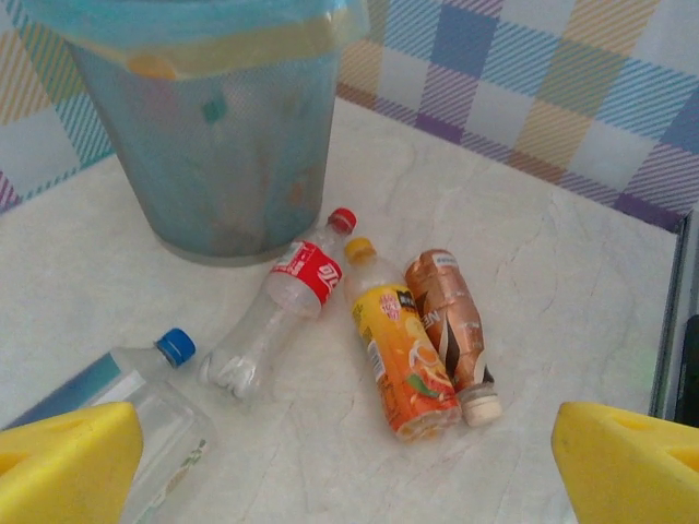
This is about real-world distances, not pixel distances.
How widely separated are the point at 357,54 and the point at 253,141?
491mm

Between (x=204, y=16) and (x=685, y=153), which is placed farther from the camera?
(x=685, y=153)

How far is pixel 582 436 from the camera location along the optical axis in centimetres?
8.3

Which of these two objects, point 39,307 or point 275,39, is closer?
point 275,39

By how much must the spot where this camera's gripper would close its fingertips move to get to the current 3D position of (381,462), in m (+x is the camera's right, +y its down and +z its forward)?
(0.031, 0.130, 0.261)

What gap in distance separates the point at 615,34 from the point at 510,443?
51.8cm

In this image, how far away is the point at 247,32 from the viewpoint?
0.267 m

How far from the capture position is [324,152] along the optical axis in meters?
0.446

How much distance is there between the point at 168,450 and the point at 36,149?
44.2 centimetres

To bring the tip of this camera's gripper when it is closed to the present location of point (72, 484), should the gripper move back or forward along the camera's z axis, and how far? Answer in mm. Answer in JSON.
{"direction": "back", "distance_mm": 22}

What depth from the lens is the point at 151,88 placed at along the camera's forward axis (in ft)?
1.029

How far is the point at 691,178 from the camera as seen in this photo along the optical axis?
587 mm

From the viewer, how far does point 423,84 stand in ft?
2.370

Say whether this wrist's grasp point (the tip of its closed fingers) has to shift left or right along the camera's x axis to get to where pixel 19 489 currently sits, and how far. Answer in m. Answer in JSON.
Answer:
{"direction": "left", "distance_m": 0.046}

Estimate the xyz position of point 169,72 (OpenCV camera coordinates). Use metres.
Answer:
(-0.113, -0.124, 0.277)

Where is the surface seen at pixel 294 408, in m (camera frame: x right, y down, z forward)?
(-0.043, 0.128, 0.378)

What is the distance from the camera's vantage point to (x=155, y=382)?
1.115 ft

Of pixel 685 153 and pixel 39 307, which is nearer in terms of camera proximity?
pixel 39 307

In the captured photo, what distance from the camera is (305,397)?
38.6 cm

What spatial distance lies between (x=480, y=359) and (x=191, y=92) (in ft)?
1.054

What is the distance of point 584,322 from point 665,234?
227mm

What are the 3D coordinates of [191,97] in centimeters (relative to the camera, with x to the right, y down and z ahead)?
(-11.2, -12.3, 31.5)

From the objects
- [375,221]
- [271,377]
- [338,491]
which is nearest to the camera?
[338,491]

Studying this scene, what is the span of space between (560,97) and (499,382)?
1.454 ft

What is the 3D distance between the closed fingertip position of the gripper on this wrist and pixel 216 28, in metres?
0.258

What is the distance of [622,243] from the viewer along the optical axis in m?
0.552

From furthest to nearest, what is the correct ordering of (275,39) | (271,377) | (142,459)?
(271,377), (142,459), (275,39)
